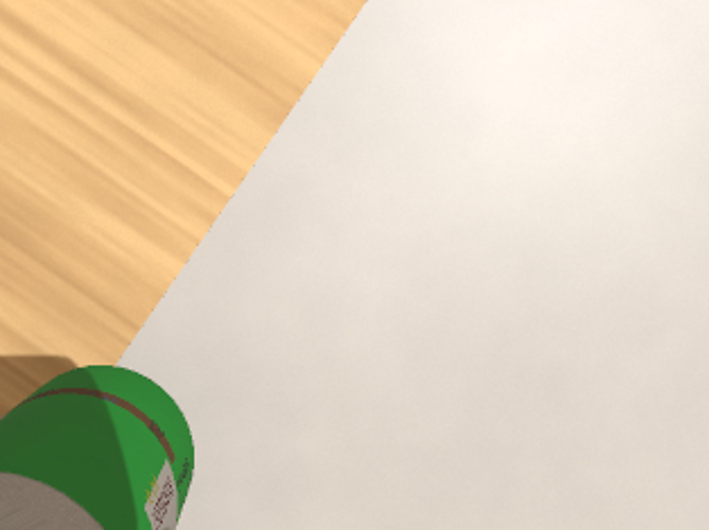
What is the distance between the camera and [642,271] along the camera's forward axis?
1.082 feet

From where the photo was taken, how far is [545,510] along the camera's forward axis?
332 millimetres

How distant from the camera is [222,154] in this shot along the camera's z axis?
1.050ft

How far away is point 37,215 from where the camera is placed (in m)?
0.32

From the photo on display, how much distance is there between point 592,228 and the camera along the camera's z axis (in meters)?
0.33

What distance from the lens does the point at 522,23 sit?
1.061 feet

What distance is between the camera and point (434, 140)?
32.4 centimetres
